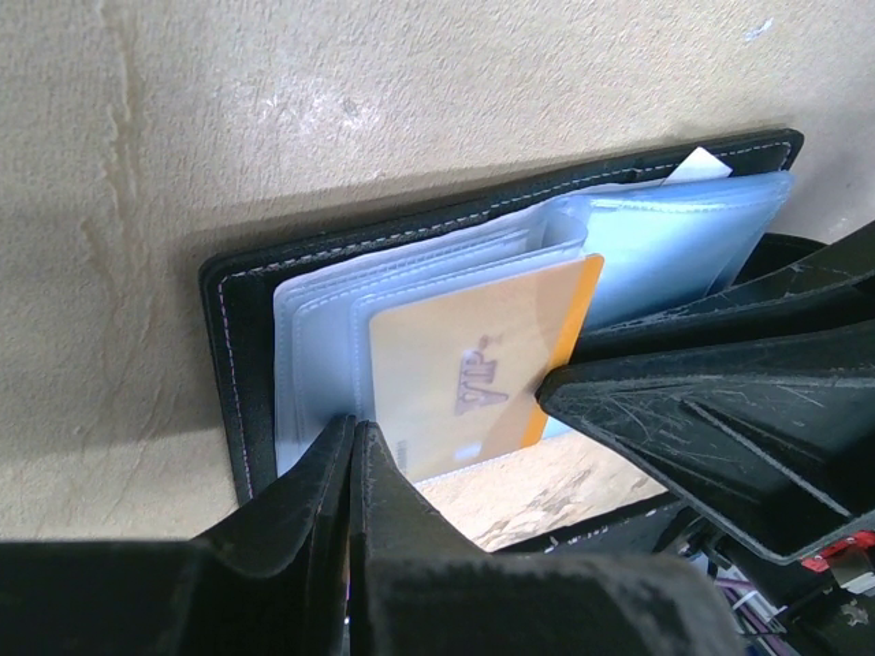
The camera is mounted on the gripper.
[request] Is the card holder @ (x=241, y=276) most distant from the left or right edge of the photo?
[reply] Right
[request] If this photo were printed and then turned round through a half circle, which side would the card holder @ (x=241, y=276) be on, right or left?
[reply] Right
